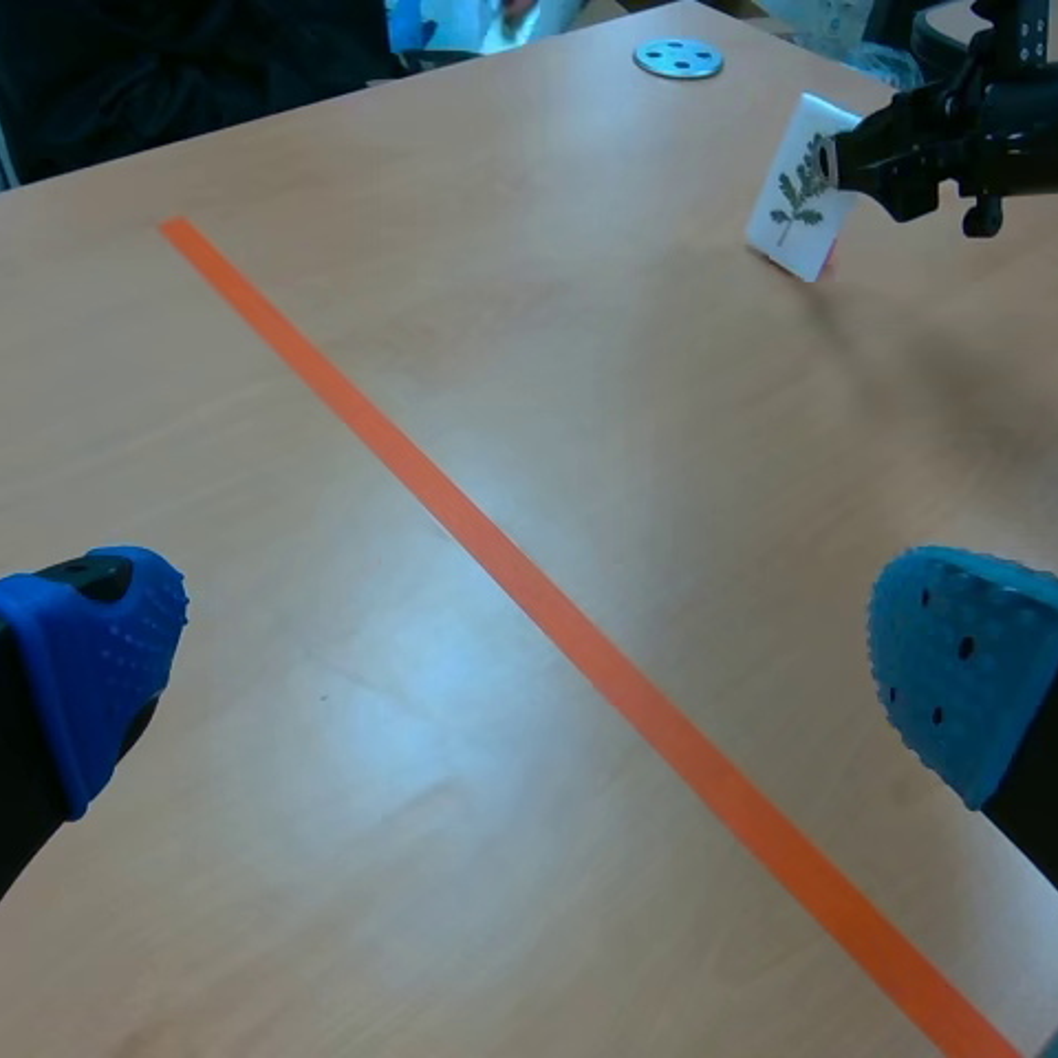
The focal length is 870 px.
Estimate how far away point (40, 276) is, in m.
0.48
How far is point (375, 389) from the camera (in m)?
0.43
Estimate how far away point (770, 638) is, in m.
0.35
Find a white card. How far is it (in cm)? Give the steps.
Position in the image: (796, 219)
Edges: (770, 171), (851, 206)
Size in pixels = sqrt((851 - 770)^2 + (206 - 171)^2) = 88 px
Physical size: about 5.3 cm
Depth = focal length * physical size / size in pixels = 870 * 5.3 / 88 = 52.4 cm
